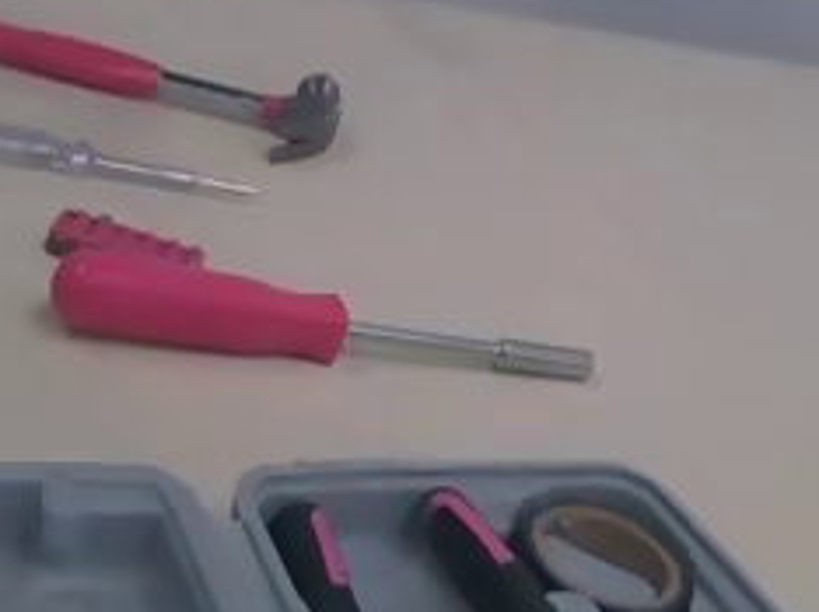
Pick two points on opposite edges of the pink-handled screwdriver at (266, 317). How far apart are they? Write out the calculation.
Real size ≈ 16.9 cm
Edges: (55, 287), (592, 364)
Size in pixels = √((592 - 55)² + (364 - 287)²) = 542 px
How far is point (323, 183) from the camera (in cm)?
52.4
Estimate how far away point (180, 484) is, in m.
0.30
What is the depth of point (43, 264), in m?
0.41
